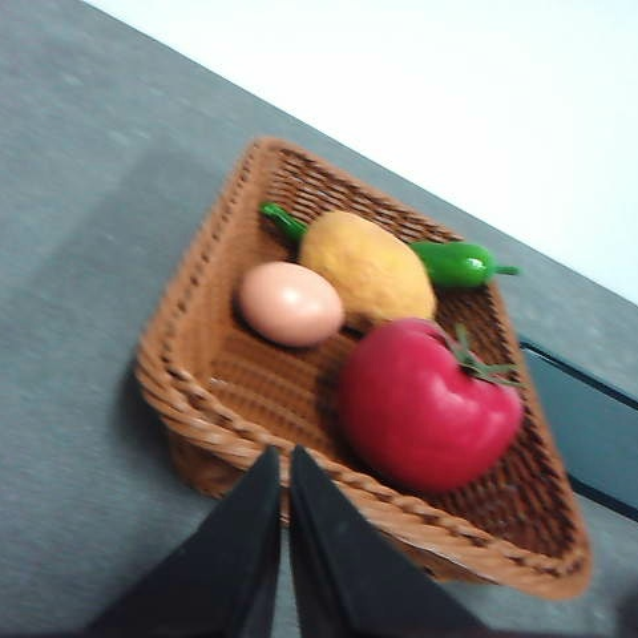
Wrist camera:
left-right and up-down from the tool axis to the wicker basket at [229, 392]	left by 2.8 cm / down by 6.2 cm
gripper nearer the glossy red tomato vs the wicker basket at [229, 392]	the glossy red tomato
